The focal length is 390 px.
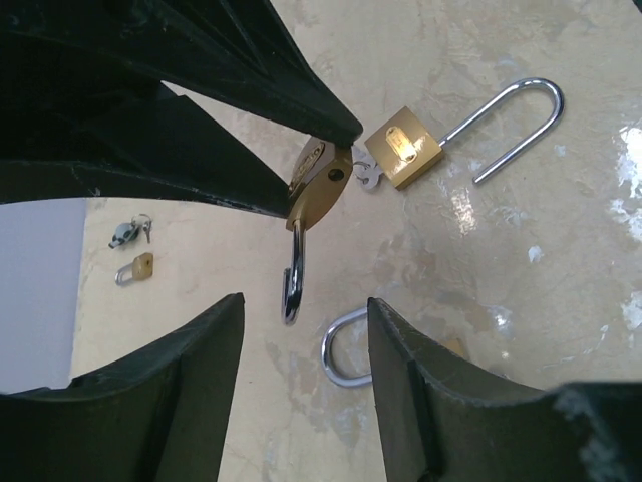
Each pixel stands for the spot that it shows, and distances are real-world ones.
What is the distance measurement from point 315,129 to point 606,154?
0.683ft

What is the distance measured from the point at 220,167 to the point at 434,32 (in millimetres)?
274

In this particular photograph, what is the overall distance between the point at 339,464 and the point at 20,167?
271 millimetres

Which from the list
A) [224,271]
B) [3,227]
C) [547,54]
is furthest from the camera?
[3,227]

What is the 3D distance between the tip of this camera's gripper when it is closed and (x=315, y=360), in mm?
184

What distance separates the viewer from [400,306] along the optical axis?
288 mm

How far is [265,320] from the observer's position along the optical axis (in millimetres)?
359

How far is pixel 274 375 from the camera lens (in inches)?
13.28

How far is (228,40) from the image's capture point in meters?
0.118

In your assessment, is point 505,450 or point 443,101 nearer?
point 505,450

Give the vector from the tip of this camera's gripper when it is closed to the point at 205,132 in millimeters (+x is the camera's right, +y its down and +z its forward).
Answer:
(-40, -69, 6)

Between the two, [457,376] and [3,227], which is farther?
[3,227]

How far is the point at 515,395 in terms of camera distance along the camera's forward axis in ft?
0.212

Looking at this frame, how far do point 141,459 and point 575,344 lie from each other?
235mm

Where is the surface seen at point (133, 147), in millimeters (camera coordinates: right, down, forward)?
(-64, -32, 129)

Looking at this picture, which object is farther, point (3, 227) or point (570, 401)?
point (3, 227)

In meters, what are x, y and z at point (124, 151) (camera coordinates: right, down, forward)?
(-0.066, -0.030, 0.126)

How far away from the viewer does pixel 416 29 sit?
1.128 ft

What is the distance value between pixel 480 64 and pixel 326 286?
0.700 ft

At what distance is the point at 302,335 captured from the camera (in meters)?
0.331

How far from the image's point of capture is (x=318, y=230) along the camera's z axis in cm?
35.0

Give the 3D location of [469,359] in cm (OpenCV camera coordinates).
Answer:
(9.2, 7.5, 25.2)

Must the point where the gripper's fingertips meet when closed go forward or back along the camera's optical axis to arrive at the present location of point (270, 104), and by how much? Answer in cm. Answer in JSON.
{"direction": "back", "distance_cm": 3.2}

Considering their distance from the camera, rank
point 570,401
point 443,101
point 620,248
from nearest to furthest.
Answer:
point 570,401 < point 620,248 < point 443,101

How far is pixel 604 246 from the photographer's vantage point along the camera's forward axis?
0.226 m

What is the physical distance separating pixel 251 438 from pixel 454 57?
0.361m

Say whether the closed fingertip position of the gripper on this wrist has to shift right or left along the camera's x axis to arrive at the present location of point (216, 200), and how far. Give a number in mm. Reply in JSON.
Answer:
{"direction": "left", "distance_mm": 32}
